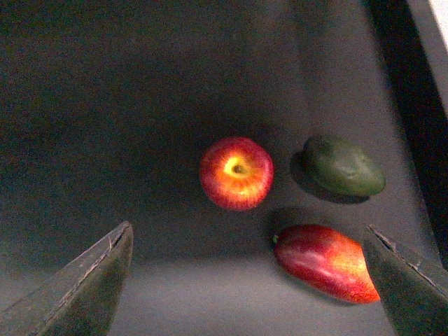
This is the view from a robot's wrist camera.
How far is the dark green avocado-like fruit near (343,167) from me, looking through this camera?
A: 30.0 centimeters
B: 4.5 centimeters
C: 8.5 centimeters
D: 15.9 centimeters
A
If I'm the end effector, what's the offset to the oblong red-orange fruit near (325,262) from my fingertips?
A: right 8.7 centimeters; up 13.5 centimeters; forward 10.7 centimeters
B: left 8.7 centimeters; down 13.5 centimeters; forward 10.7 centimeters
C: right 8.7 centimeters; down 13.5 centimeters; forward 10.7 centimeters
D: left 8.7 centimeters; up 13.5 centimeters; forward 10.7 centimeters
C
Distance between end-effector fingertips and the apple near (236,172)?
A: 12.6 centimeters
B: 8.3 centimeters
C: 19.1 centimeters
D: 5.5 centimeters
C
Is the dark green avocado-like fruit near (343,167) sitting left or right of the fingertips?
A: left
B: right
B
